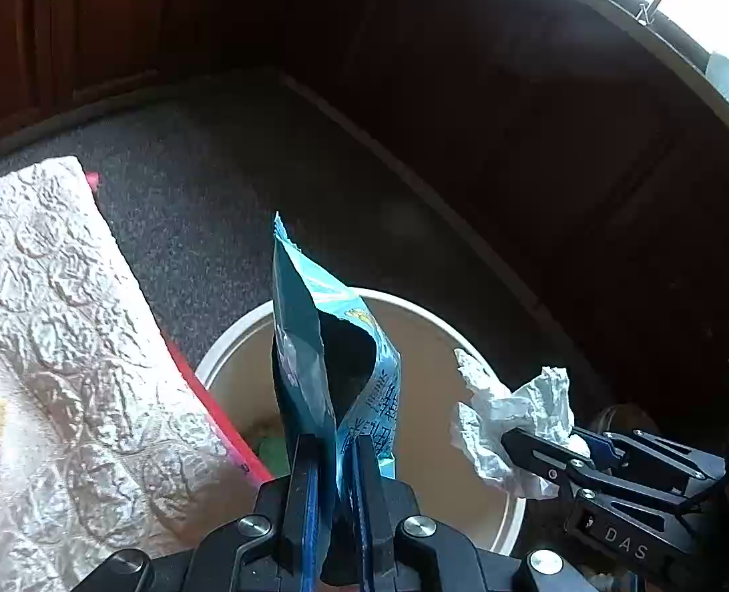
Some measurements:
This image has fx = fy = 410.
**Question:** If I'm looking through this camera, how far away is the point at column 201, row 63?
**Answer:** 115.9 cm

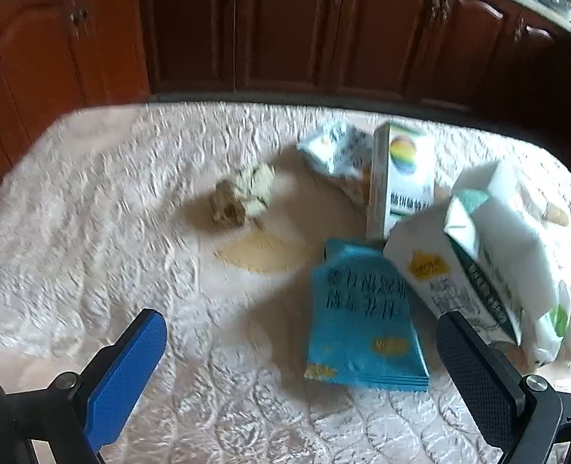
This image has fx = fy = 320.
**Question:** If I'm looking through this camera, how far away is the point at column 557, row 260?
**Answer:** 26.4 cm

